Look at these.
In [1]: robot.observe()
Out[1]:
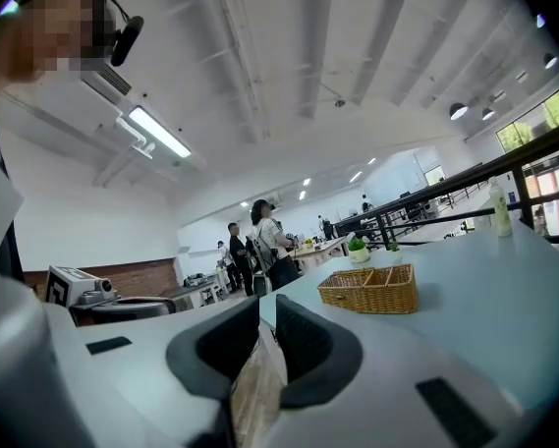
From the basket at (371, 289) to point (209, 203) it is three hundred thirty centimetres.
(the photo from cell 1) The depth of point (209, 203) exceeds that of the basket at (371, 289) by two hundred sixty-nine centimetres.
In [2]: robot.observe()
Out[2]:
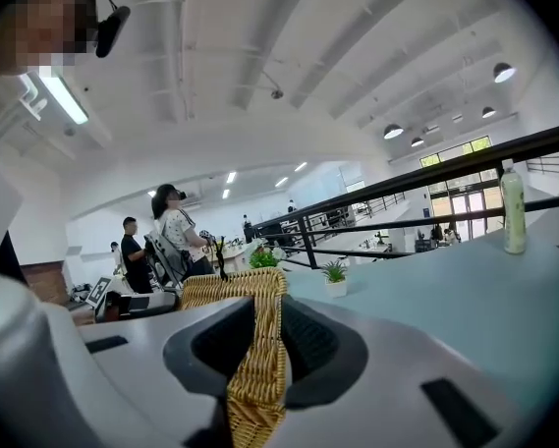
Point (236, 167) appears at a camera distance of two hundred fifty-two centimetres.
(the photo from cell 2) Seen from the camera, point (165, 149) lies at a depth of one hundred ninety-seven centimetres.
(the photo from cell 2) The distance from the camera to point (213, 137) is two hundred thirty-seven centimetres.
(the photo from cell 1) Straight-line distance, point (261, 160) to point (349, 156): one hundred ninety-five centimetres.
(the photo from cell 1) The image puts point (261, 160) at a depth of three hundred five centimetres.
